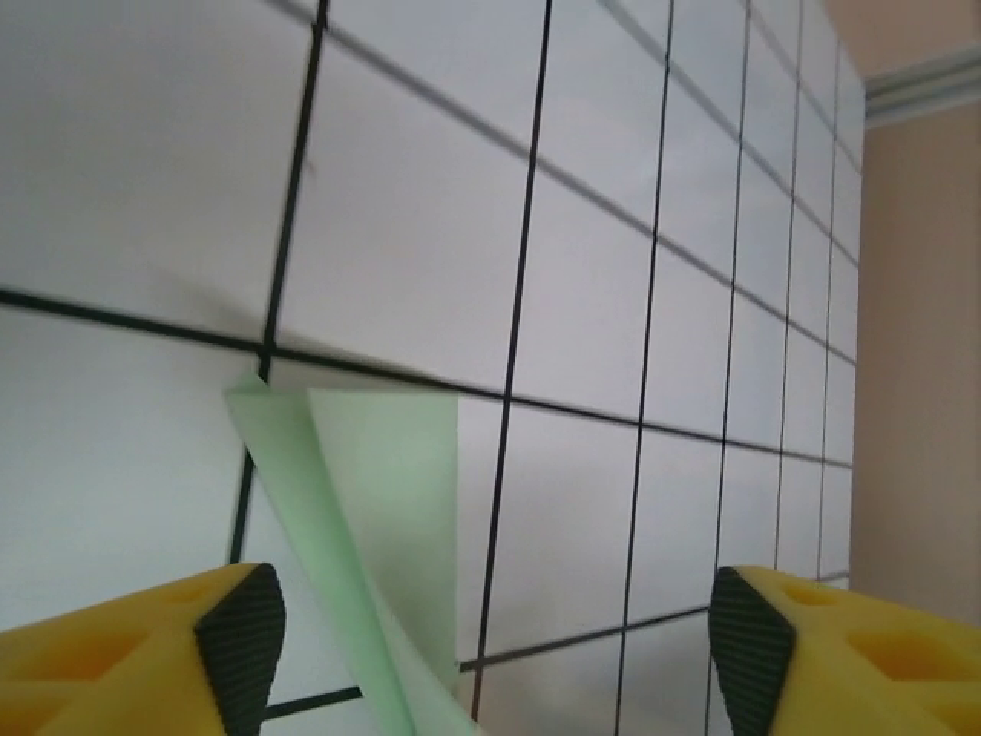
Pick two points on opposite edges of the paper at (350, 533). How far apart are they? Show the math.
Physical size ≈ 9.4 cm
Opposite edges: (341, 390), (360, 687)
Size in pixels = sqrt((360 - 341)^2 + (687 - 390)^2) = 298 px
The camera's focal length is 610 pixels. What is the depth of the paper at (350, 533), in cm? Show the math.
Distance from the camera = focal length * physical size / size in pixels = 610 * 9.4 / 298 = 19.2 cm
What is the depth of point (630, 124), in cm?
30.5
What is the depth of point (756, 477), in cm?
41.4
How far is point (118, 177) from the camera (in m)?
0.144
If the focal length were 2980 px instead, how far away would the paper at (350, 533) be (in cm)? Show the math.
Distance from the camera = focal length * physical size / size in pixels = 2980 * 9.4 / 298 = 94.0 cm
